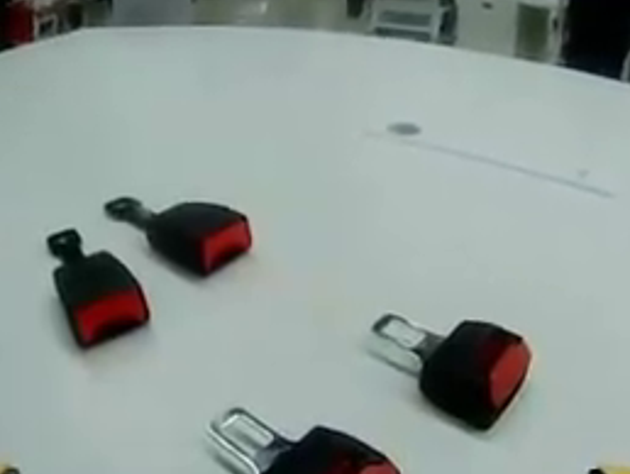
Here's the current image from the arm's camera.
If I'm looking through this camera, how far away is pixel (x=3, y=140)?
26.6 inches
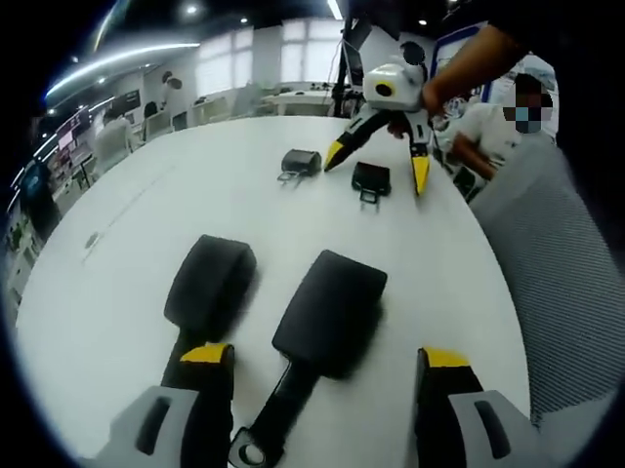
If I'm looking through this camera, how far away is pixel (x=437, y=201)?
10.3 inches
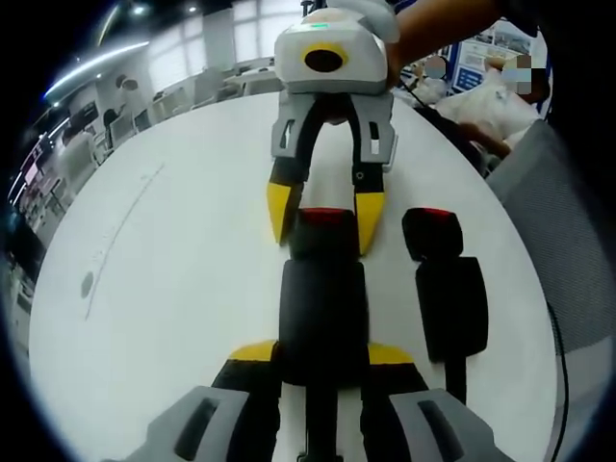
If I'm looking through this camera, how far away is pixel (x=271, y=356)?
3.6 inches
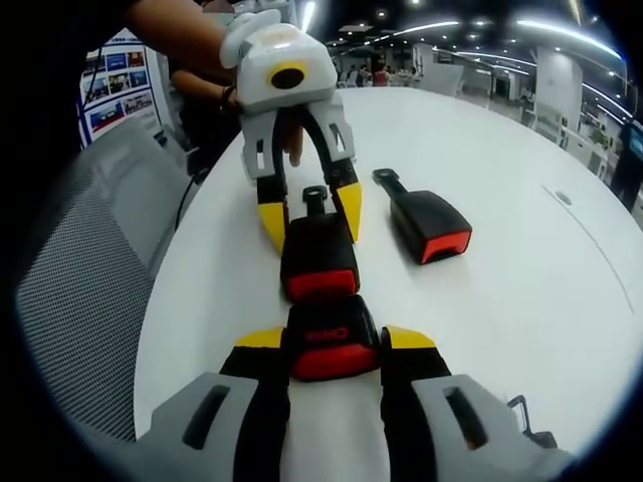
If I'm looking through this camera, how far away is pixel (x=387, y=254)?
7.0 inches
